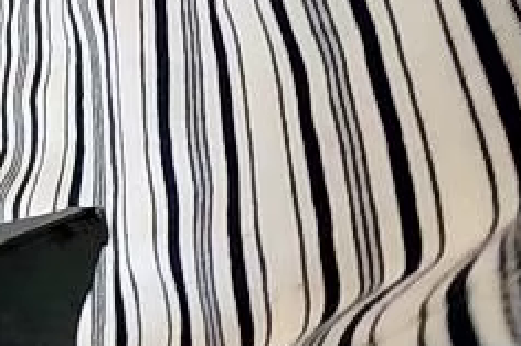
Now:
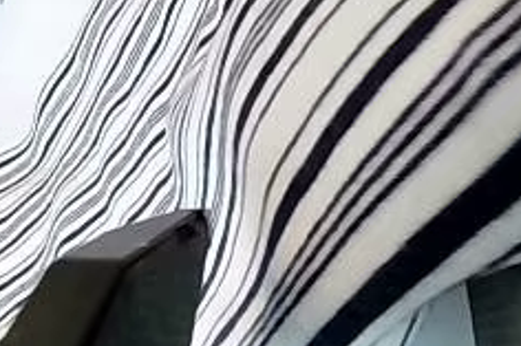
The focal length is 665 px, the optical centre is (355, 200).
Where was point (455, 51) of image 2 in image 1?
moved
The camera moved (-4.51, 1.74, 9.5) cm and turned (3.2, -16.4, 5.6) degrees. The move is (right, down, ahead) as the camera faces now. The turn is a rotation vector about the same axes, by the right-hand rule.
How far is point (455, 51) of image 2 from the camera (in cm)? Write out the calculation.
Same point in image 1: it moved, so can't triangulate
Estimated depth ≈ 8.1 cm
